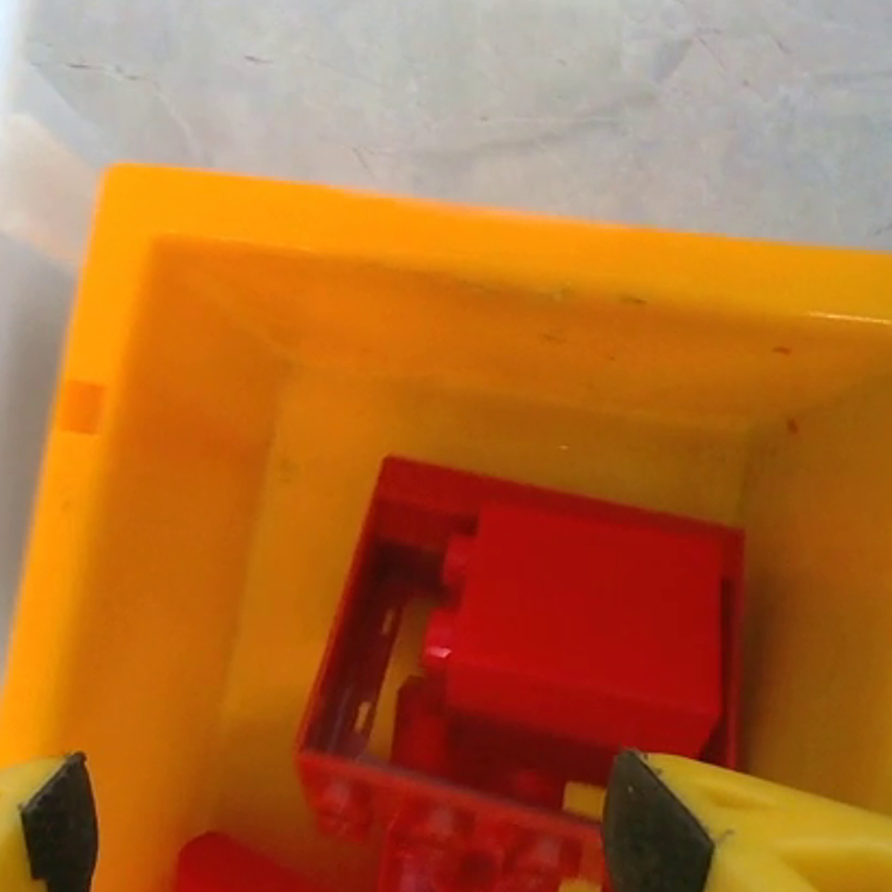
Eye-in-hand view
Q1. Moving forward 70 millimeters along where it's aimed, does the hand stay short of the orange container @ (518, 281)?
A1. no

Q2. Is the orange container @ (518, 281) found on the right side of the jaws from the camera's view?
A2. yes

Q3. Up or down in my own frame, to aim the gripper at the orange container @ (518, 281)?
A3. up

